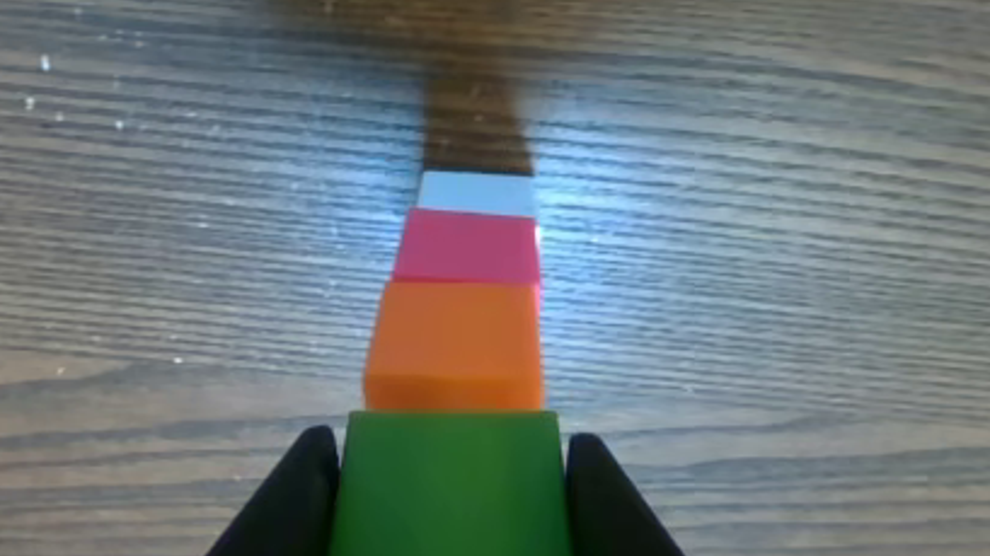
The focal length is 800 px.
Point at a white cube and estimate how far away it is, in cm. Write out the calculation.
Location: (480, 199)
Opposite edges: (420, 190), (534, 196)
Span in pixels = sqrt((534 - 420)**2 + (196 - 190)**2) = 114 px
True span ~ 2.5 cm
Depth = focal length * true span / span in pixels = 800 * 2.5 / 114 = 17.5 cm
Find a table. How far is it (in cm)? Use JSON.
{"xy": [947, 61], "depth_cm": 16.7}
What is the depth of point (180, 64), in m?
0.17
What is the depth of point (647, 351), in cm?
20.0
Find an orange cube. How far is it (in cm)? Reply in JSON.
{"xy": [456, 351], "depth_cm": 11.5}
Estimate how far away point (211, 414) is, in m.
0.21
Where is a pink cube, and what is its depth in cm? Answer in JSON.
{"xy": [468, 250], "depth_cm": 14.3}
